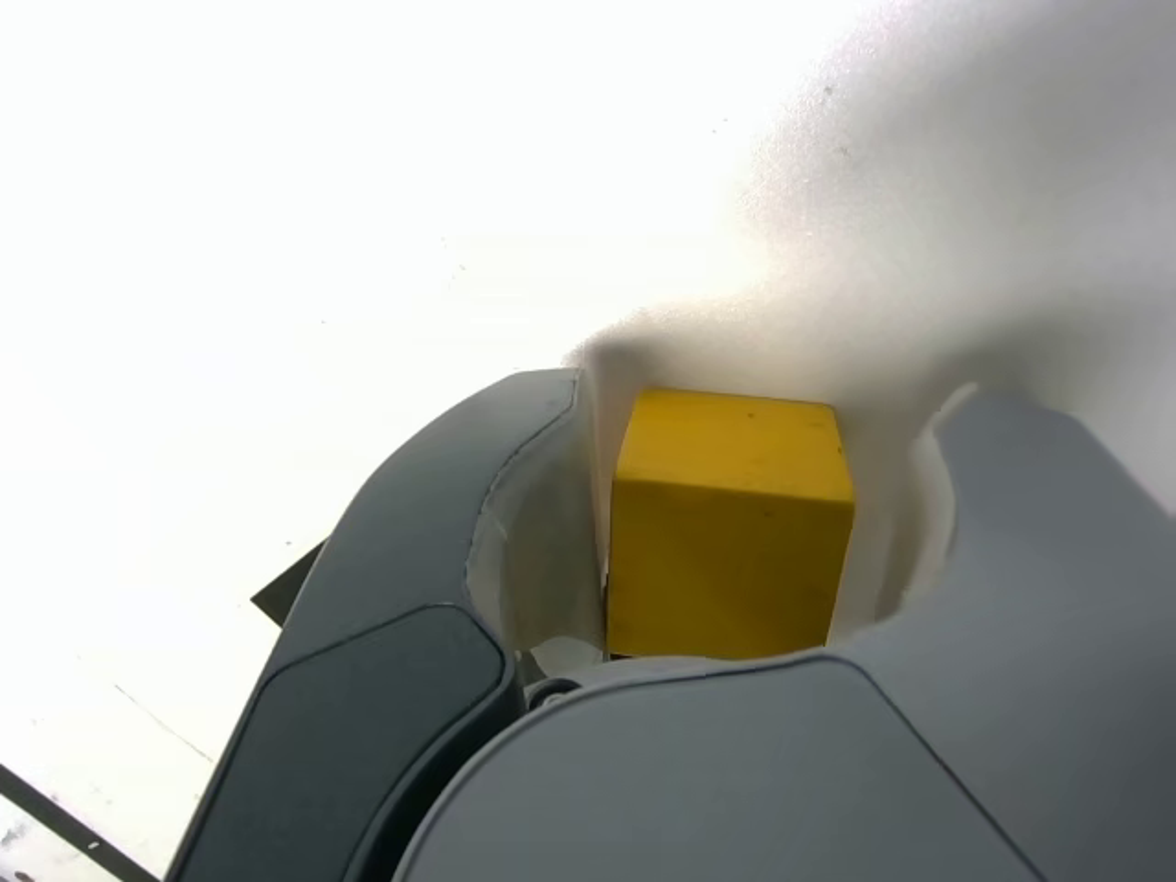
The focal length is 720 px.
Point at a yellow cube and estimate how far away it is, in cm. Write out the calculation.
Pixel: (732, 487)
Endpoints: (613, 521), (850, 531)
Span in pixels = √((850 - 613)² + (531 - 521)²) = 237 px
Actual span ≈ 3.8 cm
Distance from the camera = focal length · actual span / span in pixels = 720 · 3.8 / 237 = 11.5 cm
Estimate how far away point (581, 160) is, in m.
0.139
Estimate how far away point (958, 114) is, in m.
0.123
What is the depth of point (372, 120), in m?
0.143
